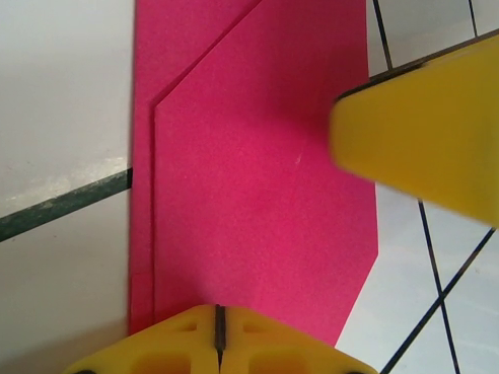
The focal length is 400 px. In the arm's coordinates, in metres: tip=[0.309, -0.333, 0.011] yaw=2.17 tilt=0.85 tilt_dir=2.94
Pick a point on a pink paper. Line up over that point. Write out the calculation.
Pink paper: at (264, 228)
Spot straight below the gripper: (208, 322)
Error right in the picture ≈ 0.018 m
Error up in the picture ≈ 0.021 m
Picture right, in the arm's axes = (cos(yaw), sin(yaw)) = (cos(2.17), sin(2.17)) = (-0.564, 0.826)
Picture up, in the arm's axes = (-sin(yaw), cos(yaw)) = (-0.826, -0.564)
Move = error right × picture right + error up × picture up = 0.018 × (-0.564, 0.826) + 0.021 × (-0.826, -0.564) = (-0.027, 0.003) m
Target = tip + move = (0.309, -0.333) + (-0.027, 0.003) = (0.282, -0.330) m
Length of the move = √((-0.027)² + 0.003²) = 0.027 m
Lined up to begin with (within 0.02 m)? 0.027 ≥ 0.02, so no
